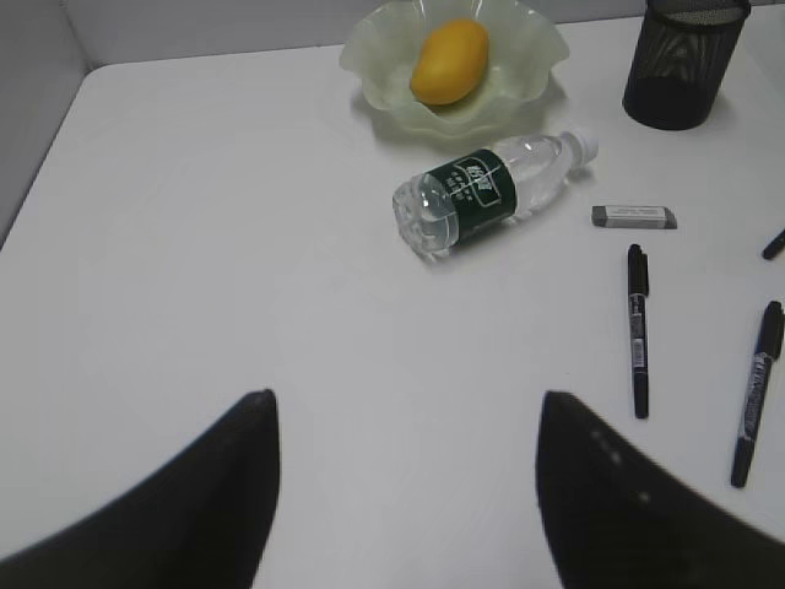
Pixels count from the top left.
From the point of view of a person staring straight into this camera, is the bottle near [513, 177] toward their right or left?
left

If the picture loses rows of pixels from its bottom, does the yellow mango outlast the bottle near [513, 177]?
yes

